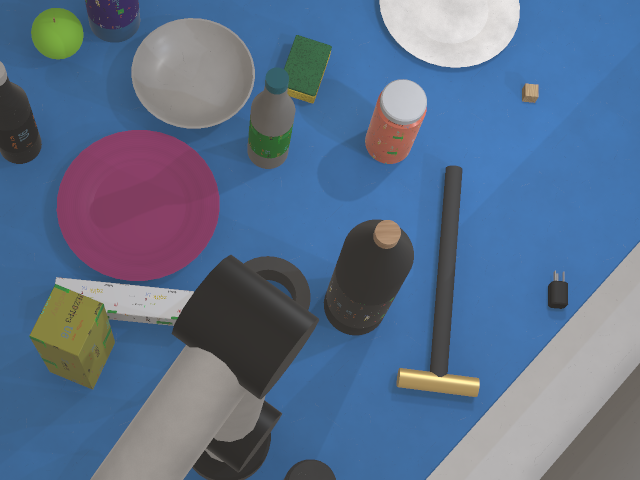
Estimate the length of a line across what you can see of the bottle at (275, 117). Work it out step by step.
Physical size ≈ 5.9 cm
Endpoints: (250, 115), (293, 120)
Apparent size = √((293 − 250)² + (120 − 115)²) = 43 px
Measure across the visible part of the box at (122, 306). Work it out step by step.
Physical size ≈ 4.9 cm
Endpoints: (121, 320), (124, 284)
Apparent size = √((124 − 121)² + (320 − 284)²) = 36 px
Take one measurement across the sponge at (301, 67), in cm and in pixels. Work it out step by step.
Physical size ≈ 5.6 cm
Endpoints: (286, 62), (322, 74)
Apparent size = √((322 − 286)² + (74 − 62)²) = 38 px
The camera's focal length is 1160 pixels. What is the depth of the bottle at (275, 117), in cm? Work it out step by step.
Depth = focal length × physical size ÷ apparent size = 1160 × 5.9 ÷ 43 = 159.2 cm
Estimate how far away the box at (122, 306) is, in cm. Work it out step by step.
Depth = focal length × physical size ÷ apparent size = 1160 × 4.9 ÷ 36 = 157.9 cm
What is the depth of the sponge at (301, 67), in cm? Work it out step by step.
Depth = focal length × physical size ÷ apparent size = 1160 × 5.6 ÷ 38 = 170.9 cm
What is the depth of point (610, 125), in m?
1.756
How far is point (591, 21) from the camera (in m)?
1.812
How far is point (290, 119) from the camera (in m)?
1.551
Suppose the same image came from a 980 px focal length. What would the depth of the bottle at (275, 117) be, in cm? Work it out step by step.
Depth = focal length × physical size ÷ apparent size = 980 × 5.9 ÷ 43 = 134.5 cm
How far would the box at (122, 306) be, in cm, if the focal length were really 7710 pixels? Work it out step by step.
Depth = focal length × physical size ÷ apparent size = 7710 × 4.9 ÷ 36 = 1049.4 cm
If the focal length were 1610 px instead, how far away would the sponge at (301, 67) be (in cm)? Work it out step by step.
Depth = focal length × physical size ÷ apparent size = 1610 × 5.6 ÷ 38 = 237.3 cm
